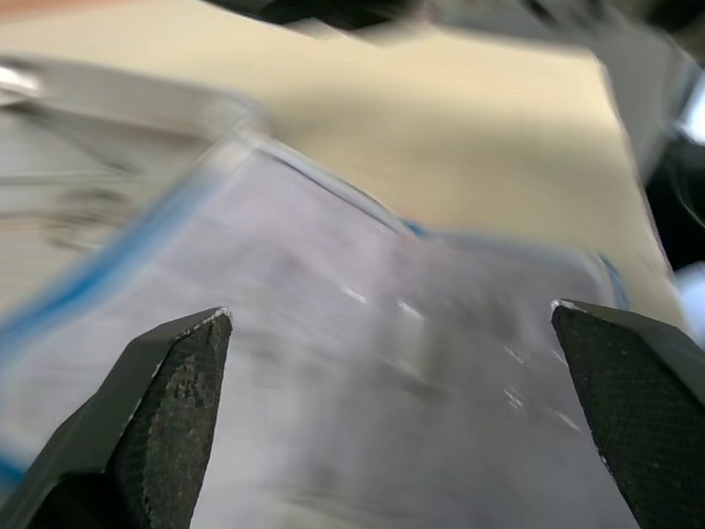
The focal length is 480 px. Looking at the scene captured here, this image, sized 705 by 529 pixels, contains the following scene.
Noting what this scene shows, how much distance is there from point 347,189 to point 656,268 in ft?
0.497

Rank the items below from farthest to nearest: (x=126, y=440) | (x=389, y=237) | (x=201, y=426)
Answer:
(x=389, y=237)
(x=201, y=426)
(x=126, y=440)

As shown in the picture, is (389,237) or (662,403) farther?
(389,237)

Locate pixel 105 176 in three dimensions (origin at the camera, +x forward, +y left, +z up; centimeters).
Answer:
(24.8, 13.0, 4.6)

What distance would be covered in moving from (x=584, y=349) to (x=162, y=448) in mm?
74

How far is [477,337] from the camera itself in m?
0.166

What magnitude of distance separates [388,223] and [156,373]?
0.157 m

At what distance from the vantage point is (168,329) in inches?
3.13

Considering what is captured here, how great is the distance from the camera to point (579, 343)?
0.091m

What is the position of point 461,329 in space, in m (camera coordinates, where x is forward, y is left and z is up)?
(0.169, -0.038, -0.023)

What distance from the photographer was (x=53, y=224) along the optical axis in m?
0.211

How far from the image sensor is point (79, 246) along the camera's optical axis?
0.625 feet

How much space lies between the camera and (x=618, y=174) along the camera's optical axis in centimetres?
33.5

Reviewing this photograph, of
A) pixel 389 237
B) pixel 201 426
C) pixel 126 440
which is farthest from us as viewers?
pixel 389 237

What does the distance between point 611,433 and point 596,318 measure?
0.77 inches

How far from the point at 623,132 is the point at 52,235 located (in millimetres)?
436

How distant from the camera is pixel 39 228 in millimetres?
208

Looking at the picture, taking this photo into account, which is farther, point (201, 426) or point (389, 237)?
point (389, 237)

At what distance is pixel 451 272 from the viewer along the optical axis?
196 mm

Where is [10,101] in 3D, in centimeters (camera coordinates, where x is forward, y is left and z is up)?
(29.4, 21.4, 10.2)

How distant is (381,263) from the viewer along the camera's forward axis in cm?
19.2
